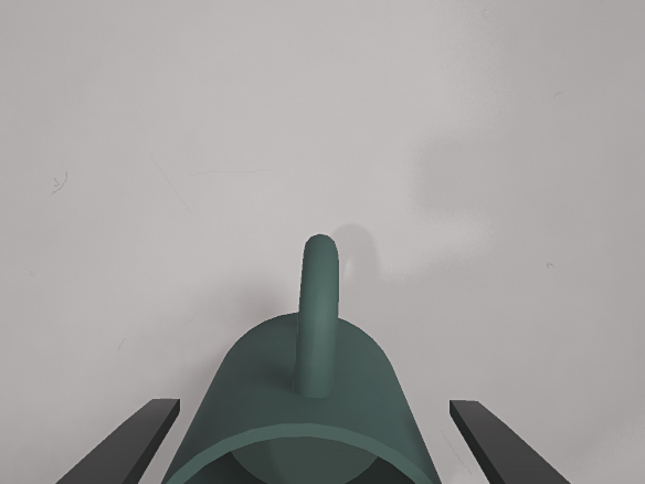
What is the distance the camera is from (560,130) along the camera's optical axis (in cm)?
21.1

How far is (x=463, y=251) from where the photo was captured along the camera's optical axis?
0.709 ft

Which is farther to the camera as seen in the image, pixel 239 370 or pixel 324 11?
pixel 324 11

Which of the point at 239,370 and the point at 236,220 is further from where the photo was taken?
the point at 236,220

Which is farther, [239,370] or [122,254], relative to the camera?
[122,254]

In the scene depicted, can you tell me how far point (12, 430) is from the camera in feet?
0.726

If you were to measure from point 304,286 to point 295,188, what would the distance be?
8.3cm

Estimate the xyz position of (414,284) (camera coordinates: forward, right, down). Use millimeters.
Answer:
(217, 37, 17)

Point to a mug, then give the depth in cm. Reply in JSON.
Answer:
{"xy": [304, 409], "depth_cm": 12.6}

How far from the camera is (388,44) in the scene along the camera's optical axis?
0.678ft

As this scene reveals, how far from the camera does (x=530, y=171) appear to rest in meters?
0.213

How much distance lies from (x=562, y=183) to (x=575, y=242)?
2.4 centimetres

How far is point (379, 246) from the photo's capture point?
0.215 meters

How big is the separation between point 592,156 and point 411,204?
0.072 m

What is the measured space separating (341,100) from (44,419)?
0.576 feet

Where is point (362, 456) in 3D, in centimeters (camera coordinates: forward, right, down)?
(22.1, 1.6, 8.7)

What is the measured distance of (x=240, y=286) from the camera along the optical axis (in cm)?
21.6

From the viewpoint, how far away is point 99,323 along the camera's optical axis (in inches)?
8.54
